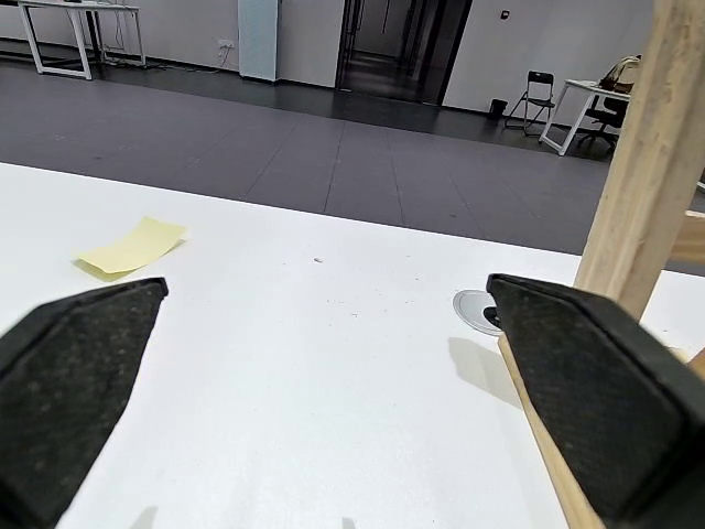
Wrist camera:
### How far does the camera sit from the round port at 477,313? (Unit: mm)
approximately 305 millimetres

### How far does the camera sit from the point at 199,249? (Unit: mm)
approximately 320 millimetres

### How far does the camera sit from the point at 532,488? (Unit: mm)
approximately 188 millimetres

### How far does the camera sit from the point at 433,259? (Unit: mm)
approximately 371 millimetres

